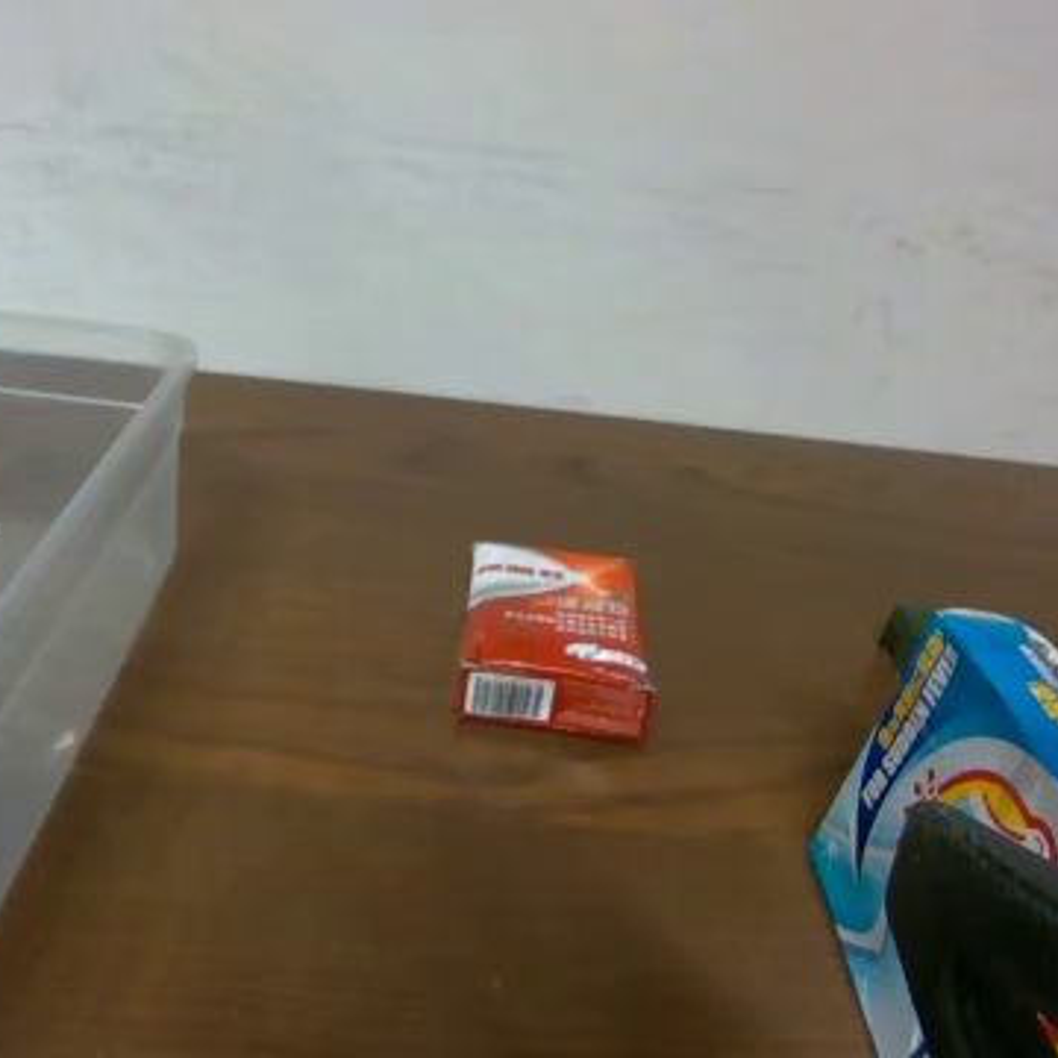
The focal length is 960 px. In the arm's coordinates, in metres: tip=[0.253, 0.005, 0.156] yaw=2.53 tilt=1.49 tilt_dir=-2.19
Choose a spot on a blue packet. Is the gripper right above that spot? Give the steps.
Blue packet: pixel (985, 745)
Where the gripper would land: below the picture
Offset right in the picture ~ 0.149 m
Offset up in the picture ~ 0.119 m
Picture right, in the arm's axes = (cos(yaw), sin(yaw)) = (cos(2.53), sin(2.53)) = (-0.819, 0.574)
Picture up, in the arm's axes = (-sin(yaw), cos(yaw)) = (-0.574, -0.819)
Move = offset right * picture right + offset up * picture up = 0.149 * (-0.819, 0.574) + 0.119 * (-0.574, -0.819) = (-0.190, -0.012) m
Target = tip + move = (0.253, 0.005) + (-0.190, -0.012) = (0.063, -0.007) m
Distance to move = sqrt((-0.190)**2 + (-0.012)**2) = 0.190 m
Lined up (within 0.02 m)? 0.190 >= 0.02, so no
